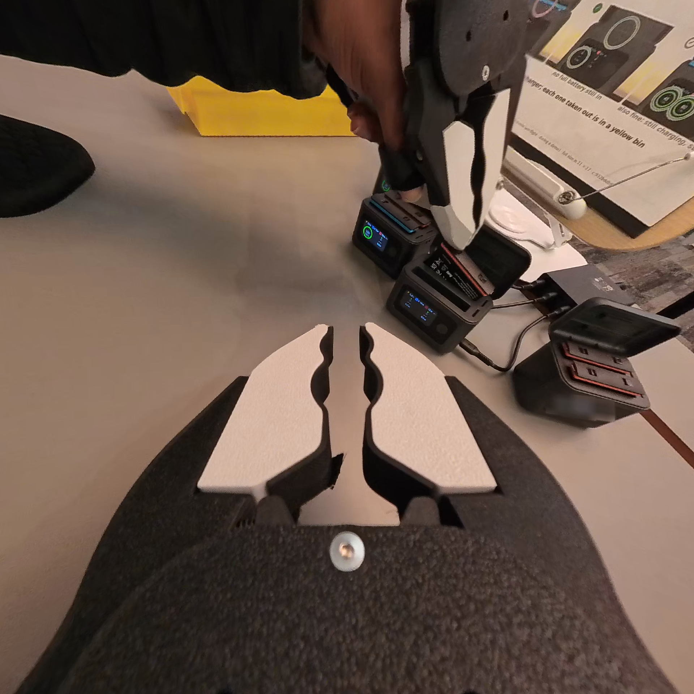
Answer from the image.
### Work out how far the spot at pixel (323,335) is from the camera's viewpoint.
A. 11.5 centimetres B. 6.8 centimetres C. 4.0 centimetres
A.

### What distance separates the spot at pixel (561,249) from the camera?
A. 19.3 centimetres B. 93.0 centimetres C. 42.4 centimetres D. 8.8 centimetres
C.

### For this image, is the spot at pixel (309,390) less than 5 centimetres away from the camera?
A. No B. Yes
A.

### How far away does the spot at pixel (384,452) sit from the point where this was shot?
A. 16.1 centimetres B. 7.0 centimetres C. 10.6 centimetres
B.

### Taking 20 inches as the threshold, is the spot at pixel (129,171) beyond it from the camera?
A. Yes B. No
B.

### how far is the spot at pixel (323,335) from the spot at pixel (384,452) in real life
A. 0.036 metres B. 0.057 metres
B.

